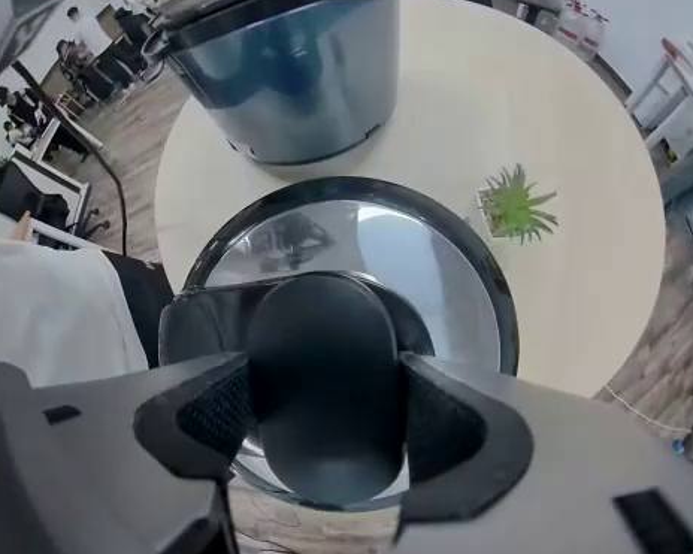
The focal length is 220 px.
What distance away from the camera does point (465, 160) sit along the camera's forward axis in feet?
0.808

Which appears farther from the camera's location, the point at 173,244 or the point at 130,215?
the point at 130,215

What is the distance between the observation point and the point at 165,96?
1.588 metres

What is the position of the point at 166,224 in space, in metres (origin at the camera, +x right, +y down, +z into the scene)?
(-0.285, -0.075, 0.287)

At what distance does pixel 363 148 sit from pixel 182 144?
0.344 m

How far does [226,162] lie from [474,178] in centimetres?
35.5

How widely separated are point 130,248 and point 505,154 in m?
2.054

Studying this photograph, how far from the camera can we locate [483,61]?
10.50 inches

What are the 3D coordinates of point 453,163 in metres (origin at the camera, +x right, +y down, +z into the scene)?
(0.137, -0.138, 0.247)

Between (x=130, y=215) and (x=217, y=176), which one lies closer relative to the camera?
(x=217, y=176)

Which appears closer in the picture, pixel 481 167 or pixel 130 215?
pixel 481 167

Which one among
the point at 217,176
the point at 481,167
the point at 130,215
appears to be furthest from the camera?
the point at 130,215

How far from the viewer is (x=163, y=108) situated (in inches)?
60.24

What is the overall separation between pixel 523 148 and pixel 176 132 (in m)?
0.612

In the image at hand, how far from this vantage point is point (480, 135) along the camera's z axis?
9.74 inches

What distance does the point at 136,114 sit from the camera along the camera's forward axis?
1.640 metres

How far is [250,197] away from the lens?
0.904ft

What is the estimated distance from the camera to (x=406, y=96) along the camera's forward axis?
10.61 inches

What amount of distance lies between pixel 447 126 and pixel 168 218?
1.460 feet

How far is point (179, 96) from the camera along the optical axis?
151.6cm

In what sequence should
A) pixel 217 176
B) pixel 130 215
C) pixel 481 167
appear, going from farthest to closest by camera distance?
pixel 130 215 > pixel 217 176 > pixel 481 167

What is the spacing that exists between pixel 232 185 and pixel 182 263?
13.3 cm

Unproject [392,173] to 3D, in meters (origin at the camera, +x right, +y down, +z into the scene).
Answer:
(0.058, -0.125, 0.256)
